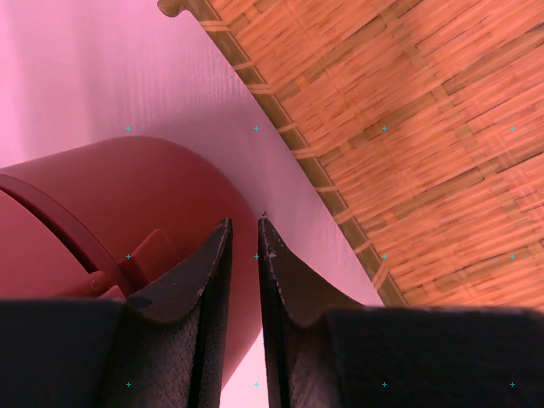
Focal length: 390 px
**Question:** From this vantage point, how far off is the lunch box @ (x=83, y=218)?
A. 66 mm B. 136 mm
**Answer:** B.

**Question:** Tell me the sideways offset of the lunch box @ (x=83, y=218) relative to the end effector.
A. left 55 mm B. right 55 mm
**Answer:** A.

